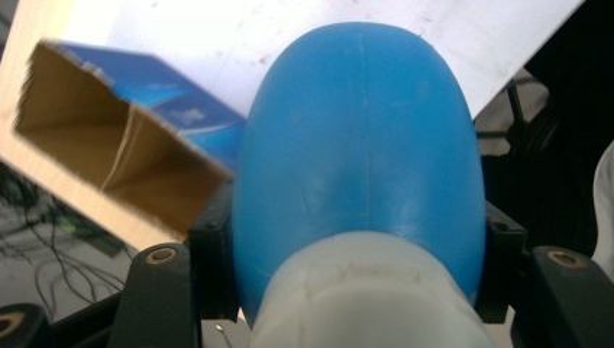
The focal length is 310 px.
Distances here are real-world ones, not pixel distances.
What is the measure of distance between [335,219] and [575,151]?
25.24 inches

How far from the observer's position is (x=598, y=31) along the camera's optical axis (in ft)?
1.443

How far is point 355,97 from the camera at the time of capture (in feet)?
0.241

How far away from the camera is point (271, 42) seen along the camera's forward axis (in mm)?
394

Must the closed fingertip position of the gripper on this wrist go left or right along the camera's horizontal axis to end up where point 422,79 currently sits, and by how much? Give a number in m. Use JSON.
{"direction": "right", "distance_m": 0.018}

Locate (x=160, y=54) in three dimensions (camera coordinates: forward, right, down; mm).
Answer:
(417, -195, -160)

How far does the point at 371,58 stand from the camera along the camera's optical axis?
0.079 meters

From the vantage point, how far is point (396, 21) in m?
0.367

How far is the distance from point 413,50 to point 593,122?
0.607 m

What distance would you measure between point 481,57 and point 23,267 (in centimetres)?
172.8

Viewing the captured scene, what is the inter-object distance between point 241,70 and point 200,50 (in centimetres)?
5.9

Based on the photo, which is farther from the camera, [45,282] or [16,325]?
[45,282]

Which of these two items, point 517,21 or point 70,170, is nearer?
point 70,170

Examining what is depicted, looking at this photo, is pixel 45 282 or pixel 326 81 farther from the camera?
pixel 45 282

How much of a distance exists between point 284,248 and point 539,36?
1.416 feet

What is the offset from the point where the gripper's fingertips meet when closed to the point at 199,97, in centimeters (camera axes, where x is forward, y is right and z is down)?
(27.1, -14.1, -10.0)

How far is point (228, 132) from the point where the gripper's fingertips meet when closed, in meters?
0.261

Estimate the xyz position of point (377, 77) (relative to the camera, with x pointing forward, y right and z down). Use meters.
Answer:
(0.076, 0.017, -0.023)

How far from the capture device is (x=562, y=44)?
1.540ft

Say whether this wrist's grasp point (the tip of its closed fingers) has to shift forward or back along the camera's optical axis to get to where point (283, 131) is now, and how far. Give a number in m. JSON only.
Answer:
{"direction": "back", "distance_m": 0.038}

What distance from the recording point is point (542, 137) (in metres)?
0.579

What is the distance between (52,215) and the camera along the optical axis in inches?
46.61

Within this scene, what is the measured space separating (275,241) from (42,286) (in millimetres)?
1712

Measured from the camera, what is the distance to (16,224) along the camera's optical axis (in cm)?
121.6

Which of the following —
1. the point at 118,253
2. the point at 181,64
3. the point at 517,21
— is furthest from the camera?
the point at 118,253

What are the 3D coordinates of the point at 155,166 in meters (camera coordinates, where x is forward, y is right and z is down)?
(0.372, -0.179, -0.009)

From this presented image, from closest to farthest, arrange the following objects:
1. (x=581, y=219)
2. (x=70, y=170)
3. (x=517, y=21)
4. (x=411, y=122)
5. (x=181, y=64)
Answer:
(x=411, y=122)
(x=70, y=170)
(x=517, y=21)
(x=181, y=64)
(x=581, y=219)
